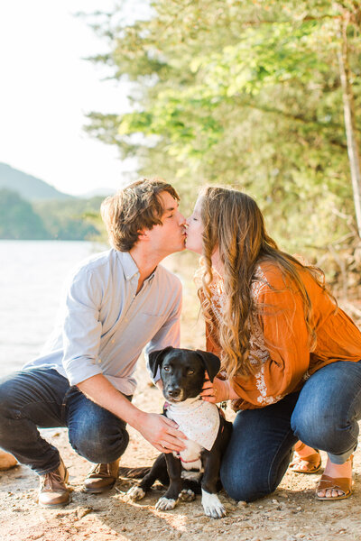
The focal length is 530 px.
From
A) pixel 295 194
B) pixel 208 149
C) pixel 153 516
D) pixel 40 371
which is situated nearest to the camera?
pixel 153 516

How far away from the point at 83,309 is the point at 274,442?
4.78 feet

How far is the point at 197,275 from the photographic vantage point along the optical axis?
369 cm

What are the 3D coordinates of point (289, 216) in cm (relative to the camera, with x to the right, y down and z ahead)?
(231, -114, 1137)

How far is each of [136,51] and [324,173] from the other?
170 inches

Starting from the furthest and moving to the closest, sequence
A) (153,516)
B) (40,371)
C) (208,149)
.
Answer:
(208,149) > (40,371) > (153,516)

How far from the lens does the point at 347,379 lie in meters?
3.08

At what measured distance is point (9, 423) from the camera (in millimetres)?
3350

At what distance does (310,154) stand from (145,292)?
7.69 m

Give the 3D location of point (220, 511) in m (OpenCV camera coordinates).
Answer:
(0.23, 1.37, 3.02)

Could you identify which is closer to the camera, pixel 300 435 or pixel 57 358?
pixel 300 435

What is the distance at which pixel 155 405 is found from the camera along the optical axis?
5.76 m

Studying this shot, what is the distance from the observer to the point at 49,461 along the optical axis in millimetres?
3479

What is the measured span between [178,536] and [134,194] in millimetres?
2181

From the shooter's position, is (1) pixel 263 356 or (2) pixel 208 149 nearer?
(1) pixel 263 356

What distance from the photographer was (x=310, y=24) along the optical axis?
7016 millimetres

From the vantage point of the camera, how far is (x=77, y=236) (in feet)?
49.0

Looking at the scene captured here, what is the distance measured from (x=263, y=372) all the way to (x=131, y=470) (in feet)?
4.31

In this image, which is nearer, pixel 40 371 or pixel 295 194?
pixel 40 371

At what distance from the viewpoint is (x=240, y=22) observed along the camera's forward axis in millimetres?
8922

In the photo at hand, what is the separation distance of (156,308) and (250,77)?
461cm

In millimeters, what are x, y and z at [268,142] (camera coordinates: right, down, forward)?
(1841, -2690, 11172)

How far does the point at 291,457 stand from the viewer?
3508 millimetres
